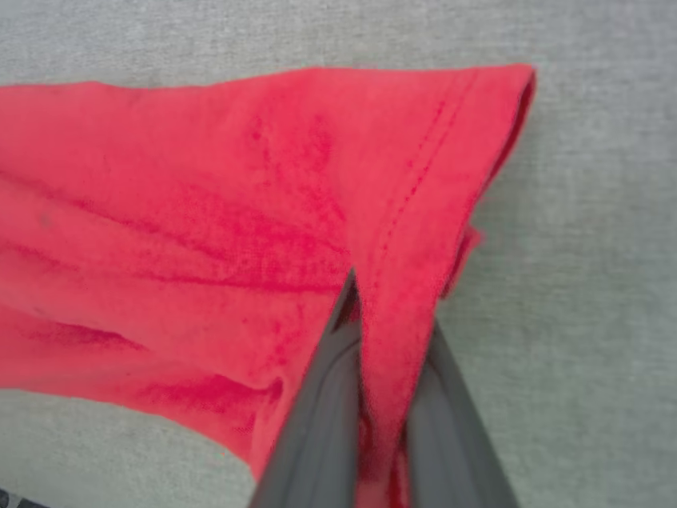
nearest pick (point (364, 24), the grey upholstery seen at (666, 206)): The grey upholstery seen at (666, 206).
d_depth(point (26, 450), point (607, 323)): 0.09 meters.
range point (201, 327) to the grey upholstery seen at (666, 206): 0.16 meters.
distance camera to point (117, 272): 0.16 meters.
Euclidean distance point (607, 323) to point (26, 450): 0.26 meters.
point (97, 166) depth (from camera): 0.17 meters.
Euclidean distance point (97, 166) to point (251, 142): 0.08 meters.
